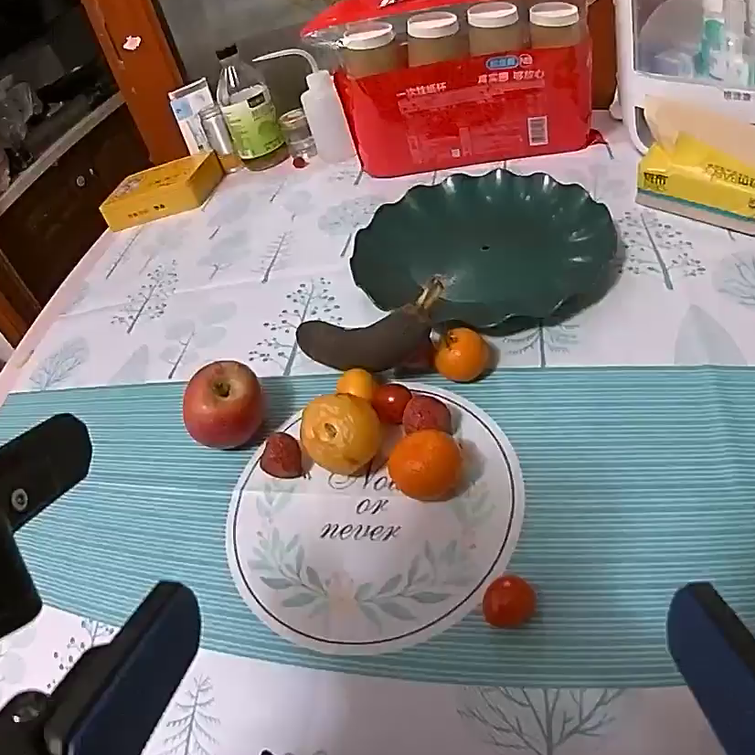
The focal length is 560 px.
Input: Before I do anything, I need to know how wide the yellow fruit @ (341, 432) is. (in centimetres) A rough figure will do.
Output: ~5 centimetres
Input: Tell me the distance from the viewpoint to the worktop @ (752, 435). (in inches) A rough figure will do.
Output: ~14 inches
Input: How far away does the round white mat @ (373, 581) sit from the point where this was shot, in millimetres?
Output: ~333 millimetres
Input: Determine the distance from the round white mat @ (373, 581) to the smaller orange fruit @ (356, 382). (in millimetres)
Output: ~144 millimetres
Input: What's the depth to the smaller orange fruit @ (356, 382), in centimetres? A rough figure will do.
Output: ~40 centimetres
